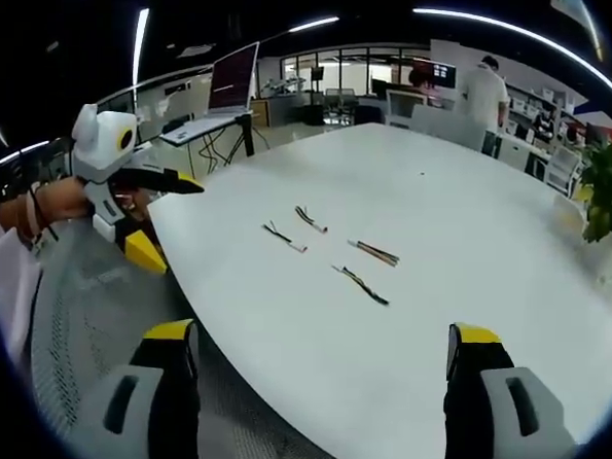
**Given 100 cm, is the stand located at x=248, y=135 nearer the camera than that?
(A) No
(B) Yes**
(B) Yes

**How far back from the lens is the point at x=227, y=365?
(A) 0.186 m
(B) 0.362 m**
(A) 0.186 m

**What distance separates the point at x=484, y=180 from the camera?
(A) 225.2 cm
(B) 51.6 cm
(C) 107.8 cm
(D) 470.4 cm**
(B) 51.6 cm

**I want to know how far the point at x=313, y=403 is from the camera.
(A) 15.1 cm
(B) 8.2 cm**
(A) 15.1 cm

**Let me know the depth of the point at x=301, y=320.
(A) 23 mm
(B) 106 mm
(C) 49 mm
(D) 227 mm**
(D) 227 mm

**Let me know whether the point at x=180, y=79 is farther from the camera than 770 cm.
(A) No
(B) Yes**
(A) No

